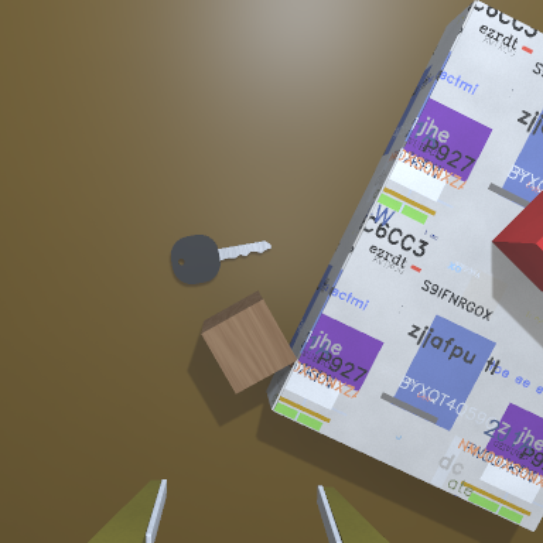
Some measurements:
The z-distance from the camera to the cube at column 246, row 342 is 26.7 centimetres.
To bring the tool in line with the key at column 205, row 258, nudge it left.
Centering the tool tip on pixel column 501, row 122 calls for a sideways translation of 13.4 centimetres right.
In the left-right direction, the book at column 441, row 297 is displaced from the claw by 10.7 centimetres right.
